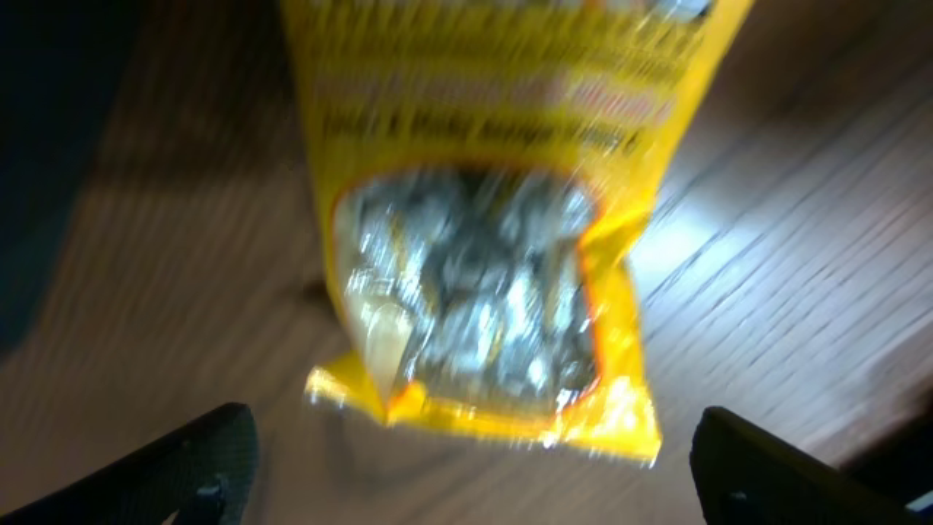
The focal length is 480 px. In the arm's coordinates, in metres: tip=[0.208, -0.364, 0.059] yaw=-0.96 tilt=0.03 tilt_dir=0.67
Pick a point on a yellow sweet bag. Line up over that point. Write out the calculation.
Yellow sweet bag: at (497, 111)
Where the gripper would land: (466, 338)
Offset right in the picture ~ 0.006 m
Offset up in the picture ~ 0.058 m
Picture right, in the arm's axes = (cos(yaw), sin(yaw)) = (cos(-0.96), sin(-0.96)) = (0.574, -0.819)
Picture up, in the arm's axes = (-sin(yaw), cos(yaw)) = (0.819, 0.574)
Move = offset right * picture right + offset up * picture up = 0.006 * (0.574, -0.819) + 0.058 * (0.819, 0.574) = (0.051, 0.028) m
Target = tip + move = (0.208, -0.364) + (0.051, 0.028) = (0.259, -0.336) m
Length of the move = sqrt(0.051**2 + 0.028**2) = 0.058 m
Lined up before moving (within 0.02 m)? 0.058 >= 0.02, so no
